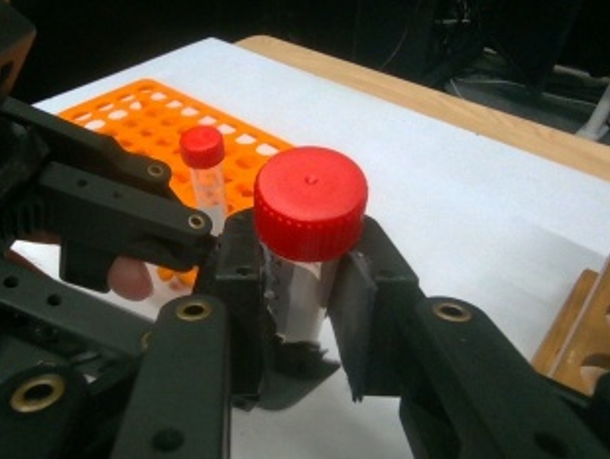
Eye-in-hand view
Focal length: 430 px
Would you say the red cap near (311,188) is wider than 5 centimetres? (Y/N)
N
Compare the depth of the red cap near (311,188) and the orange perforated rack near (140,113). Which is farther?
The orange perforated rack
